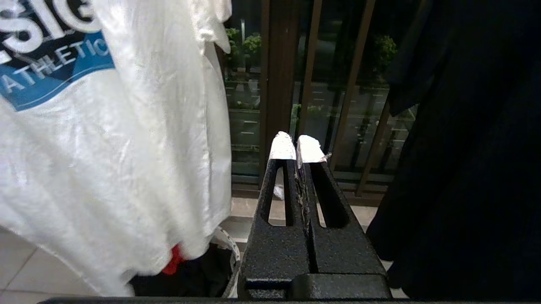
Q1. the depth at the surface at 185,270 (cm)?
A1. 78.6

Q2. Find the distance between the surface at 187,275 and the camera. In cm, please.
A2. 78.0

Q3. Estimate the camera's range to the surface at 181,278. In cm, please.
A3. 77.8

Q4. Depth reading at the surface at 223,266 (cm)?
A4. 80.8

Q5. The surface at 153,287: less than 40 cm from camera? Yes or no?
A5. No

Q6. the depth at the surface at 220,242 (cm)?
A6. 81.4

Q7. What's the camera depth reading for the surface at 214,286 (cm)?
A7. 77.5

